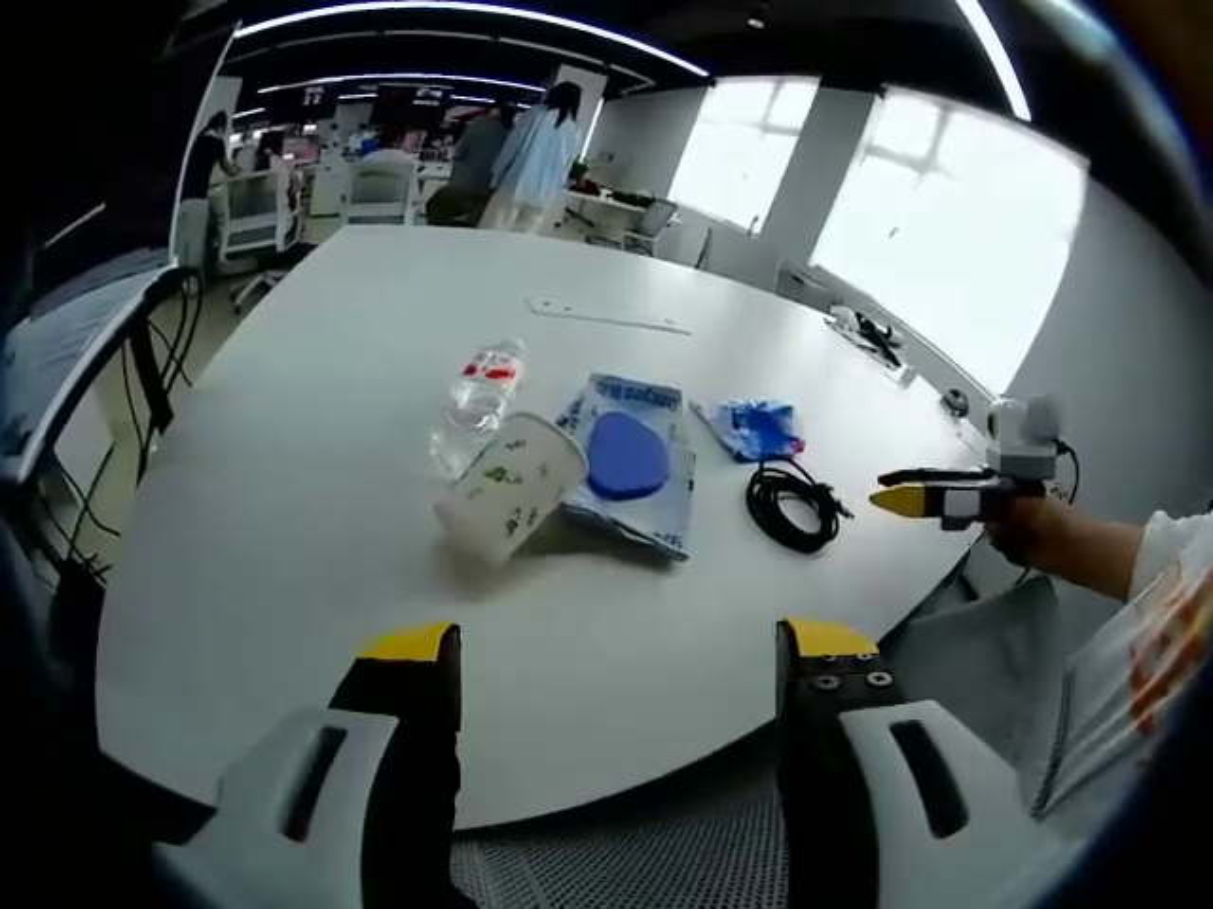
If the paper cup were picked up and set down at the small blue packet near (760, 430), it would have traveled across the image to the right.
the depth move for the paper cup to reach the small blue tissue pack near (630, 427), relative to the camera, is farther
Pushing the paper cup to the small blue packet moves it, in depth from the camera, farther
